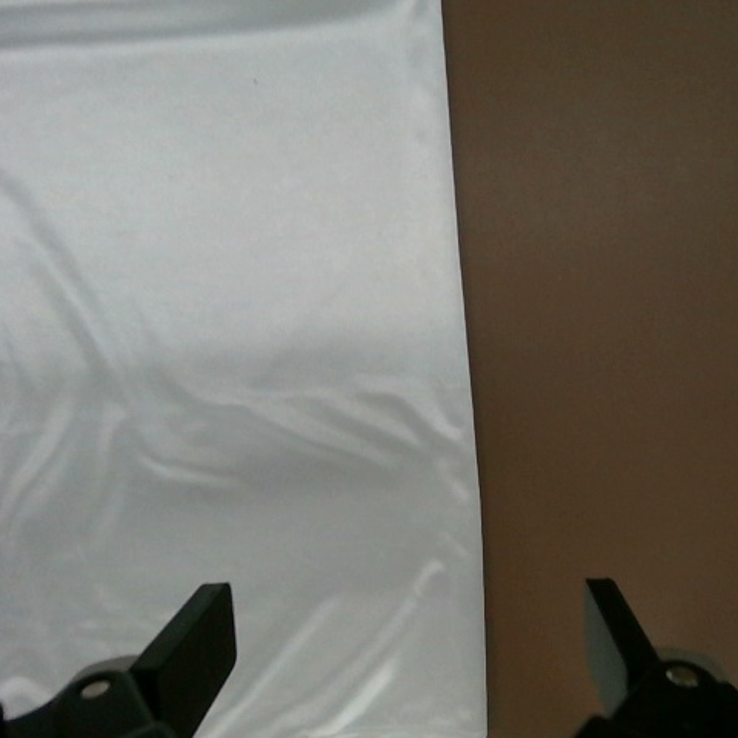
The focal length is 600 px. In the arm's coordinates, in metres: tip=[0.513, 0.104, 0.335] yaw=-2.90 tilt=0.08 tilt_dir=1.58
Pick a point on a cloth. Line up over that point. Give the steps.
Cloth: pixel (200, 308)
Going straight down, the gripper lands at: (440, 364)
Offset right in the image ≈ -0.198 m
Offset up in the image ≈ 0.049 m
Image right, in the arm's axes = (cos(yaw), sin(yaw)) = (cos(-2.90), sin(-2.90)) = (-0.971, -0.239)
Image up, in the arm's axes = (-sin(yaw), cos(yaw)) = (0.239, -0.971)
Move = offset right · image right + offset up · image up = -0.198 · (-0.971, -0.239) + 0.049 · (0.239, -0.971) = (0.204, 0.000) m
Target = tip + move = (0.513, 0.104) + (0.204, 0.000) = (0.717, 0.104) m
Distance to move = √(0.204² + 0.000²) = 0.204 m
Already lined up (within 0.02 m)? 0.204 ≥ 0.02, so no
